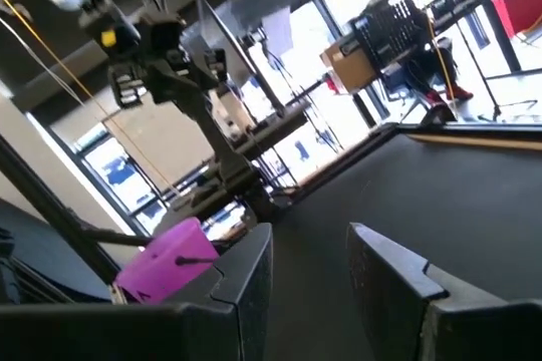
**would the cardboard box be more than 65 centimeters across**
no

